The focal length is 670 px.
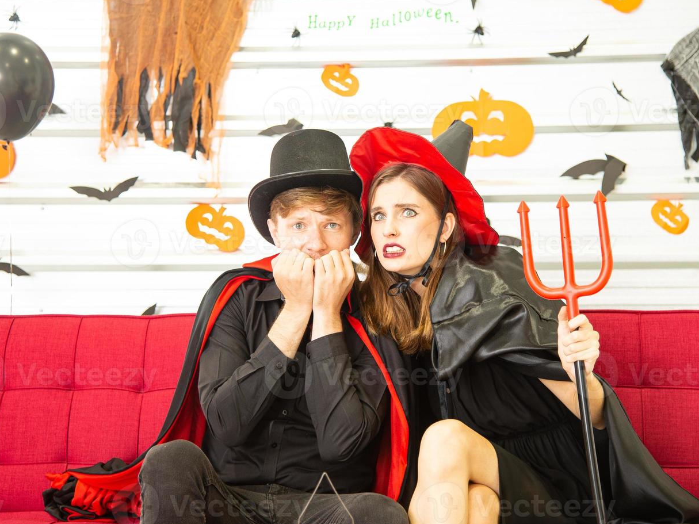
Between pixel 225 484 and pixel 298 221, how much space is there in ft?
2.72

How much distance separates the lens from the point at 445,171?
2158mm

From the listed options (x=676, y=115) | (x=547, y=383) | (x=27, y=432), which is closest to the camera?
(x=547, y=383)

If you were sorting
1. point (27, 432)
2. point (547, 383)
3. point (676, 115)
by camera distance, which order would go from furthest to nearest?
point (676, 115) → point (27, 432) → point (547, 383)

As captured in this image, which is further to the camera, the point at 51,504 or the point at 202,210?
the point at 202,210

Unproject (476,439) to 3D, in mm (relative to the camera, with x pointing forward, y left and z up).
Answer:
(1823, -343, -480)

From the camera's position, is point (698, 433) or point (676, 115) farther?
point (676, 115)

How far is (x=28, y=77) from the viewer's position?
271 cm

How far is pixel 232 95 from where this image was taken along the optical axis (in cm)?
305

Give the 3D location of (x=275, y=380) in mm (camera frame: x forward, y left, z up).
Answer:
(1927, 212, -339)

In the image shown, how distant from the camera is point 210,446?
2.11 m

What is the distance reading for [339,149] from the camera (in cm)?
232

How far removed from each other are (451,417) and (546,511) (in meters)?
0.40

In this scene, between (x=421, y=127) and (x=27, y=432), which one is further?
(x=421, y=127)

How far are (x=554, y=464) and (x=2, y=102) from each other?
244 cm

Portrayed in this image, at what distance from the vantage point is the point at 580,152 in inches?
116

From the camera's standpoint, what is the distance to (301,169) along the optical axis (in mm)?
2241

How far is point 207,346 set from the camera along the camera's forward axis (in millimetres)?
2132

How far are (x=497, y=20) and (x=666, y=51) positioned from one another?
747mm

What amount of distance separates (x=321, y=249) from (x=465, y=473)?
82cm

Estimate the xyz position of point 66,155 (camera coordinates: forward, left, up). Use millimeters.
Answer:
(3070, 1287, 484)

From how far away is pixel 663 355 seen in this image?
2.39m

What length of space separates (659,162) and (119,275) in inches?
96.0
